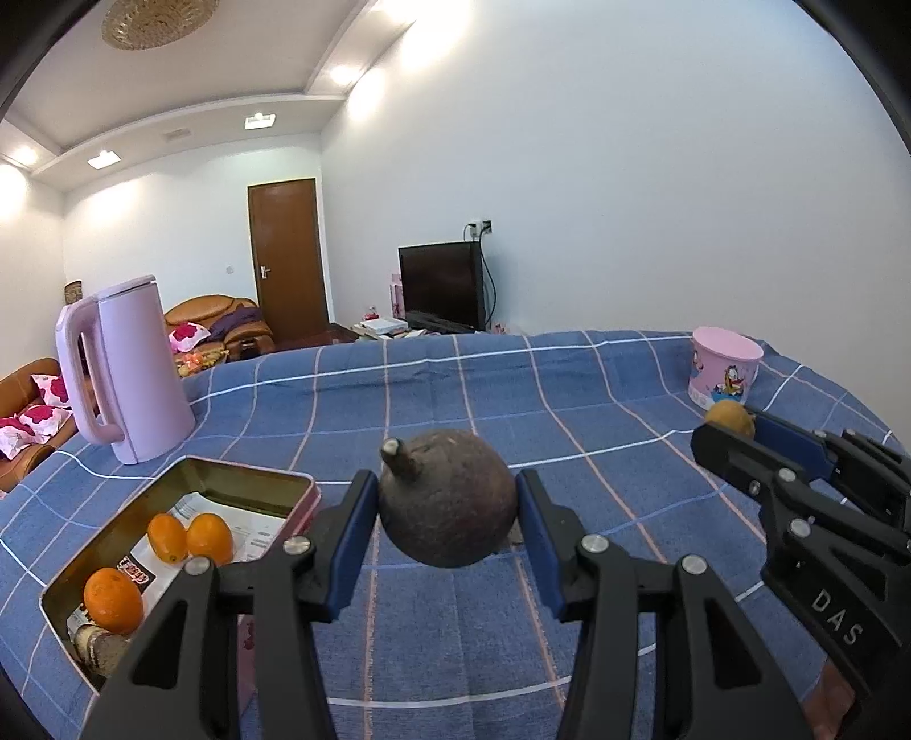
> From this photo, how wide is the round dark brown fruit at pixel column 450, row 501?
4.4cm.
> Give an estimate of the distance between the round dark brown fruit at pixel column 450, row 501 and the open pink tin at pixel column 251, row 476.
19.5cm.
> please estimate depth for the round dark brown fruit at pixel column 450, row 501
9.7cm.
